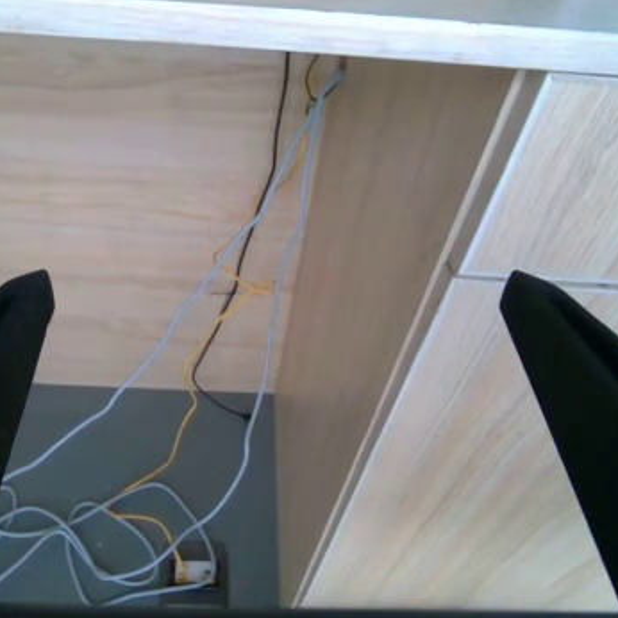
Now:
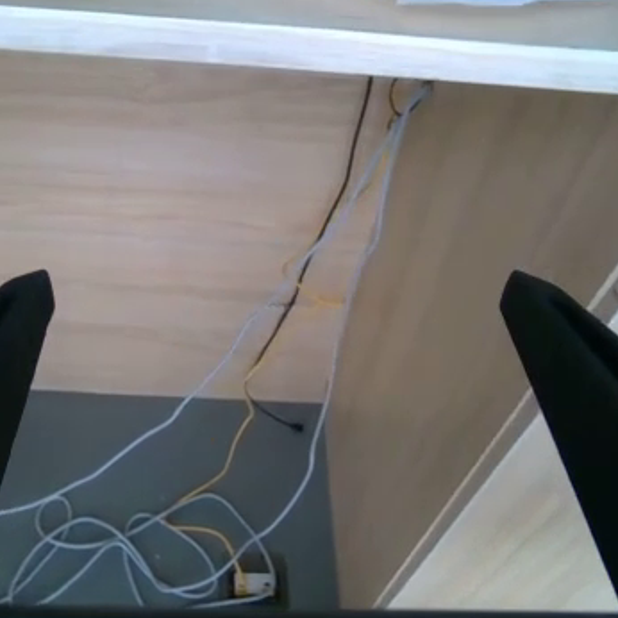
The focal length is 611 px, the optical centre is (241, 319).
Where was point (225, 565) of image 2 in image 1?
[165, 552]
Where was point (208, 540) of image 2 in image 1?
[149, 528]
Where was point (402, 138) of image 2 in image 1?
[324, 124]
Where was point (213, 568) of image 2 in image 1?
[154, 556]
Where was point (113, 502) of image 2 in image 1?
[57, 491]
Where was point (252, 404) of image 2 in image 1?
[198, 394]
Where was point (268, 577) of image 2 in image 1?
[209, 565]
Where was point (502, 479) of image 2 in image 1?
[385, 457]
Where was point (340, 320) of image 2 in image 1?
[283, 309]
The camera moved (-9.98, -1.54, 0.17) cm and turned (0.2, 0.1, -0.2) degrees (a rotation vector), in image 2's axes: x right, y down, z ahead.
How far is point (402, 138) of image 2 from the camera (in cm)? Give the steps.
In image 1: (324, 124)
Lens distortion: small
Without the rotation = (324, 124) rotated by (-0.2, -0.1, 0.2) degrees = (323, 127)
Disparity in x = 323 - 402 = -79 px
Pixels from centre = 323 - 241 = 82 px
Depth = (focal length * move right - pixels from centre * move ahead) / disparity = (611 * (-9.98) - 82 * 0.17) / (-79) = (-6097.78 - 13.94) / (-79) = -6111.72 / (-79) = 77.4 cm
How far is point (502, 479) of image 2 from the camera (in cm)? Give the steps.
In image 1: (385, 457)
Lens distortion: small
Without the rotation = (385, 457) rotated by (-0.2, -0.1, 0.2) degrees = (384, 460)
Disparity in x = 384 - 502 = -118 px
Pixels from centre = 384 - 241 = 143 px
Depth = (focal length * move right - pixels from centre * move ahead) / disparity = (611 * (-9.98) - 143 * 0.17) / (-118) = (-6097.78 - 24.31) / (-118) = -6122.09 / (-118) = 51.9 cm
